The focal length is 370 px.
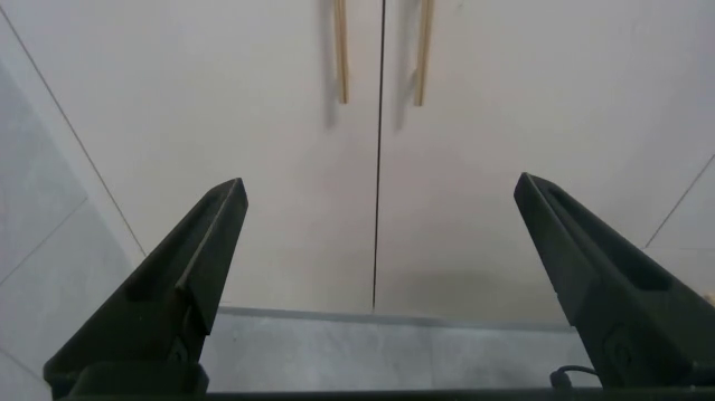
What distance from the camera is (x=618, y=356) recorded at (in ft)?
0.256

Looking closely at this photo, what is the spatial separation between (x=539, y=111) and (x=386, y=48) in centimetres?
18.2

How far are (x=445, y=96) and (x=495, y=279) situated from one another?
355 mm

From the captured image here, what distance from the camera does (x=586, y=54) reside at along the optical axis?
0.349 meters

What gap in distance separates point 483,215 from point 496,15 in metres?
0.261

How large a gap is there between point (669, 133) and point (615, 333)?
0.451 m

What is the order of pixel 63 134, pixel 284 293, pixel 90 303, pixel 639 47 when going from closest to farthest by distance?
pixel 639 47 < pixel 63 134 < pixel 90 303 < pixel 284 293

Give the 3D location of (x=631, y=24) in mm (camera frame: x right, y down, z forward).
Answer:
(254, -164, 330)

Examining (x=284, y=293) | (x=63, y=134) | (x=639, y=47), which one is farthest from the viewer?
(x=284, y=293)

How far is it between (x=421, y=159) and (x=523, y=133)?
0.389 feet

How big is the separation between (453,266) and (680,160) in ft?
1.050

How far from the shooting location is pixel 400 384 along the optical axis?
0.700 meters

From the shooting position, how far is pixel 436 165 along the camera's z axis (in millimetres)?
447

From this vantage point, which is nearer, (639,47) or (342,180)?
(639,47)

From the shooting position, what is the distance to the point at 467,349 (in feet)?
2.481

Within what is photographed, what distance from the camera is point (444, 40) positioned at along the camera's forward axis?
34.7cm

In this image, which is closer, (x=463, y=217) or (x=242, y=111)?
(x=242, y=111)

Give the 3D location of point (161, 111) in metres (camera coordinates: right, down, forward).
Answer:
(-0.224, -0.103, 0.410)

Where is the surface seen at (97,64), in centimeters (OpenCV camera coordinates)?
(-27.4, -14.4, 37.6)

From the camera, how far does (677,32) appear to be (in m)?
0.333

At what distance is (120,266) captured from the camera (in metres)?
0.597

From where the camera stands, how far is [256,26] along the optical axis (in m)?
0.345
